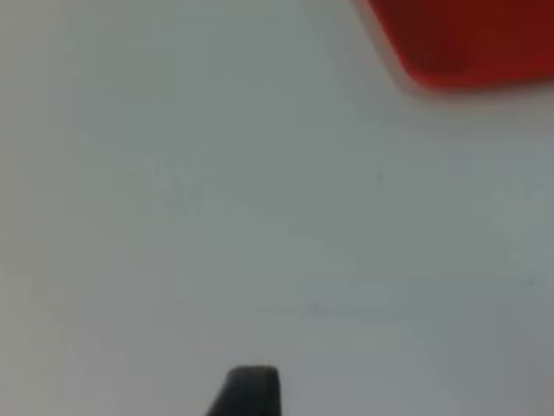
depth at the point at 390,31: 55.4 cm.
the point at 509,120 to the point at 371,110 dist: 7.7 cm.
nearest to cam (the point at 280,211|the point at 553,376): The point at 553,376.
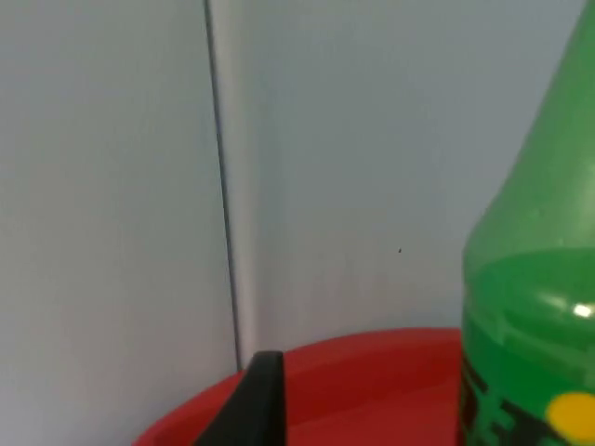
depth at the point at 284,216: 30.4 cm.
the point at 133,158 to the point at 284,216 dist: 8.5 cm.
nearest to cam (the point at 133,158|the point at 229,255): The point at 133,158.
